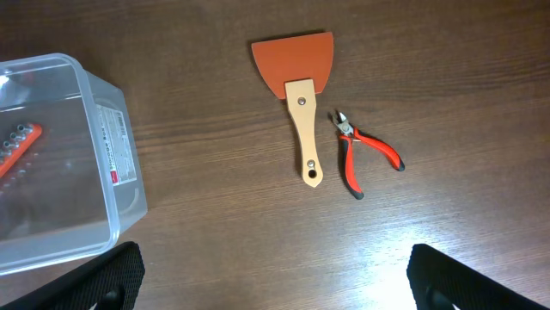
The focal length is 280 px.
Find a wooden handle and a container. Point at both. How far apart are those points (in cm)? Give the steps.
Wooden handle: pixel (301, 90), depth: about 33.6 cm
Container: pixel (73, 201), depth: about 35.0 cm
Difference across the image: about 31.8 cm
Depth difference = 35.0 - 33.6 = 1.4 cm
Distance = sqrt(difference across the image^2 + depth difference^2) = sqrt(31.8^2 + 1.4^2) = 31.8 cm
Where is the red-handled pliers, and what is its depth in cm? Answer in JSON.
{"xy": [352, 133], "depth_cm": 34.7}
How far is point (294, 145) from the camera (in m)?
0.354
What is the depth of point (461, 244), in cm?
36.4
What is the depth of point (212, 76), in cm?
35.0
